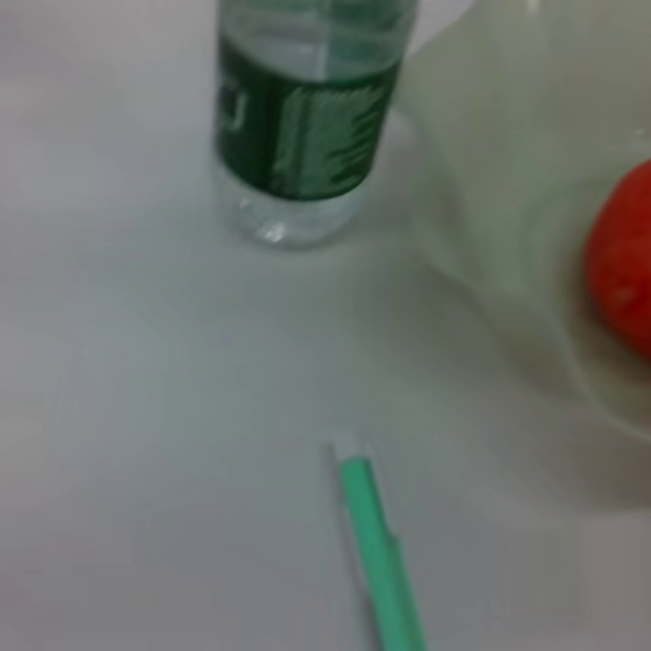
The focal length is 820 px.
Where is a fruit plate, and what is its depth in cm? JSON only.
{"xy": [536, 101], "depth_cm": 34.4}
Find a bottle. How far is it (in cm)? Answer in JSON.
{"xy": [307, 67], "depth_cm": 23.4}
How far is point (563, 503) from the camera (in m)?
0.265
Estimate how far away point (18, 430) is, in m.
0.249
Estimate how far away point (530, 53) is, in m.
0.334
